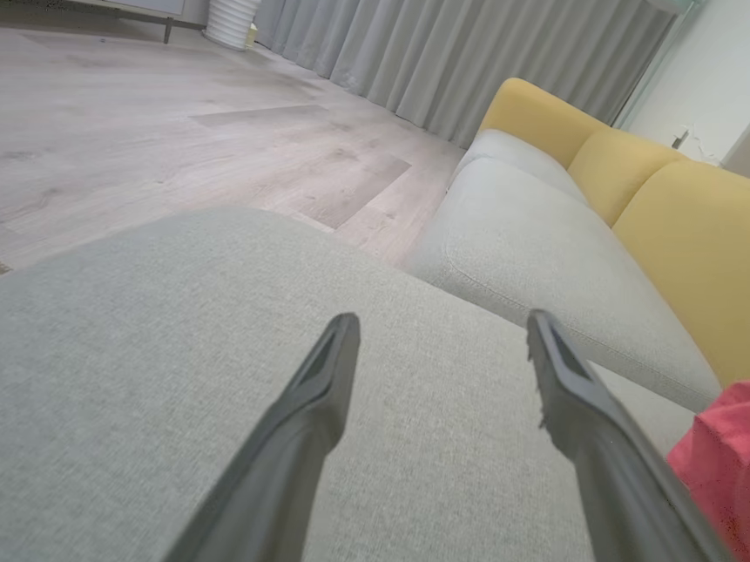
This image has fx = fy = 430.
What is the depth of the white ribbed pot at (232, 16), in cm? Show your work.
Real size ≈ 27.4 cm
Endpoints: (209, 9), (251, 22)
Size in the image = sqrt((251 - 209)^2 + (22 - 9)^2) = 44 px
Depth = focal length * real size / size in the image = 430 * 27.4 / 44 = 267.8 cm
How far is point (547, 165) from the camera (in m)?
2.10
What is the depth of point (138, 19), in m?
2.39
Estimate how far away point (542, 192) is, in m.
1.29
